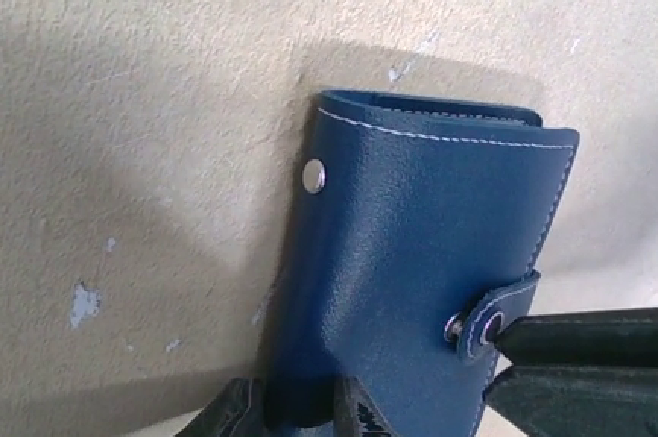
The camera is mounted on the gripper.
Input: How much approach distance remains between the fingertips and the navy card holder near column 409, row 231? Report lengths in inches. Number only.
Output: 0.8
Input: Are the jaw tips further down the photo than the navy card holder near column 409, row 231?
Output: yes
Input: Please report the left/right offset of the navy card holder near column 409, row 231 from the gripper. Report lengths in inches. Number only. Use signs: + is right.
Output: +1.0
